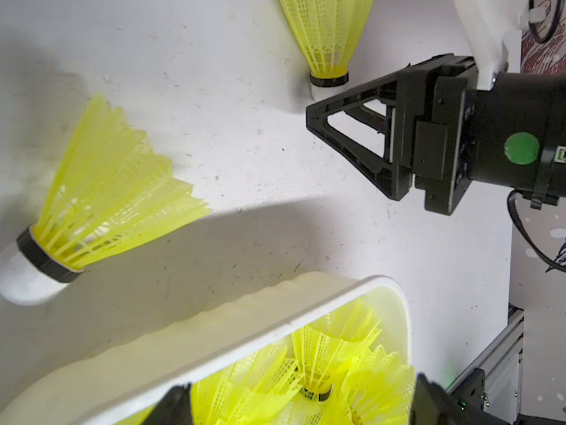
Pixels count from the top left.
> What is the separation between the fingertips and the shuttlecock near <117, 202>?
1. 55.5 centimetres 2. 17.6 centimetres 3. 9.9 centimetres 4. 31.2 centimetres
3
